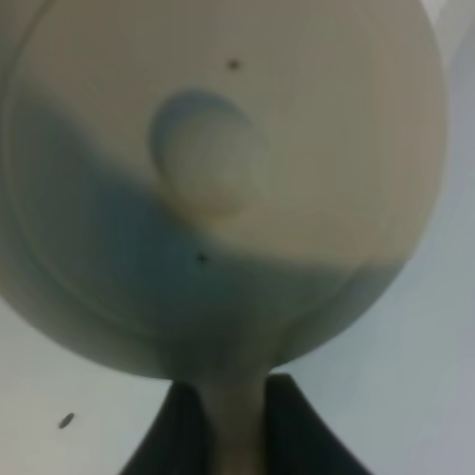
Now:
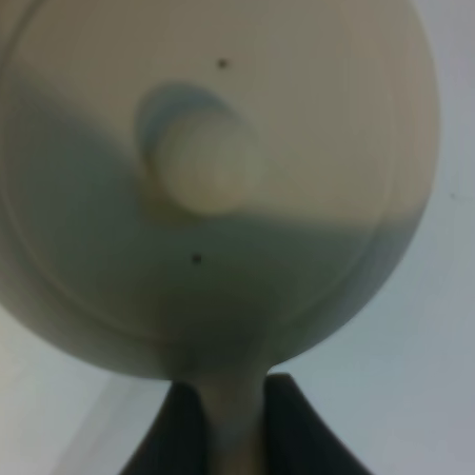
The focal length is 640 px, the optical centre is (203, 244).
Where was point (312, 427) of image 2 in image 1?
on the gripper
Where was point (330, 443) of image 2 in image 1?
on the gripper
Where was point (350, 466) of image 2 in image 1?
on the gripper
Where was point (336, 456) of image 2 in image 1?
on the gripper
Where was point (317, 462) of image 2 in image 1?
on the gripper
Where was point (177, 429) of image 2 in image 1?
on the gripper
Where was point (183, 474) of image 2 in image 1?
on the gripper
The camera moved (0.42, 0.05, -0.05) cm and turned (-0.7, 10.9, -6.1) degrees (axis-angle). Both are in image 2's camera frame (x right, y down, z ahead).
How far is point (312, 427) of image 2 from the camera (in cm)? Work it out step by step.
In image 1: it moves with the camera, so can't triangulate
Estimated depth ≈ 9.5 cm
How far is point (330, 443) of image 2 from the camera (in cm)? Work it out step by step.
In image 1: it moves with the camera, so can't triangulate
Estimated depth ≈ 9.0 cm
